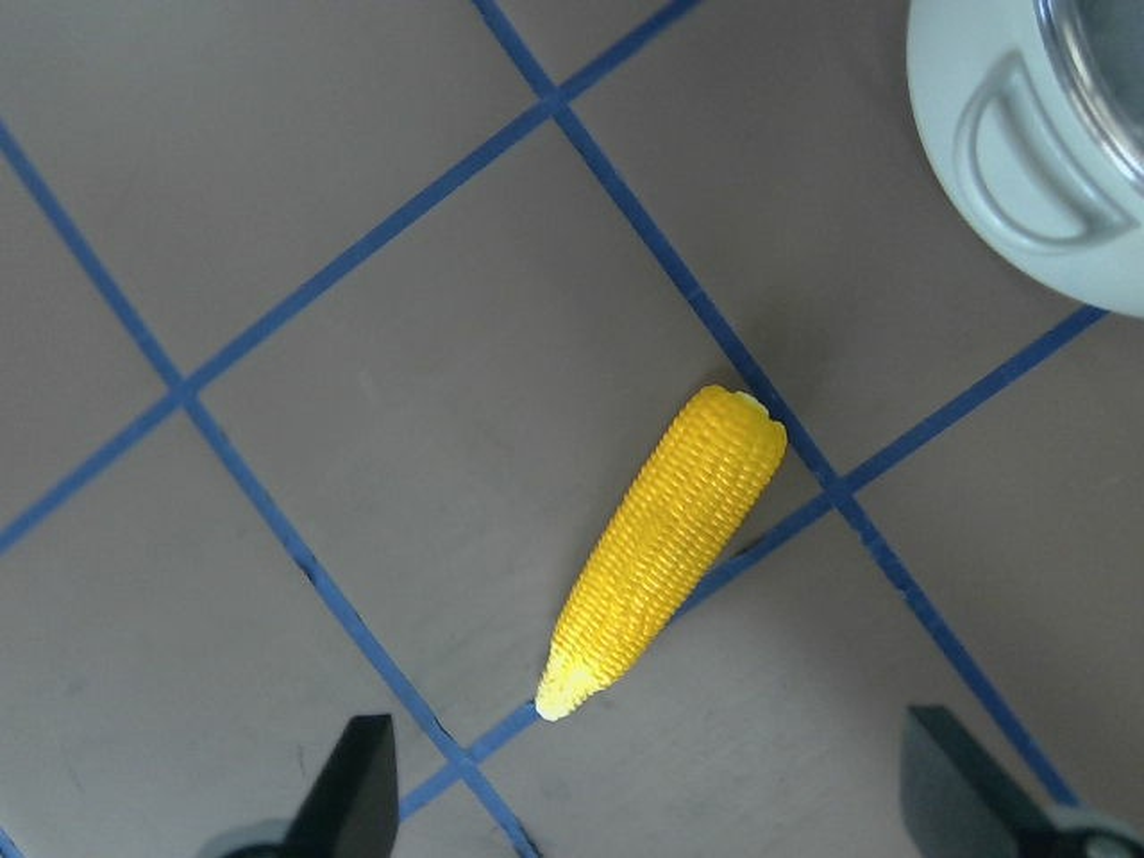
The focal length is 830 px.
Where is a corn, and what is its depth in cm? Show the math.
Pixel: (717, 456)
Edge pixels: (544, 717), (755, 400)
Size in the image = √((755 - 544)² + (717 - 400)²) = 381 px
Physical size ≈ 18.5 cm
Distance = focal length × physical size / size in the image = 830 × 18.5 / 381 = 40.3 cm
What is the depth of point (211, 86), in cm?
41.6
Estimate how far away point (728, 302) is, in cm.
40.8
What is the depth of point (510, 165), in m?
0.410
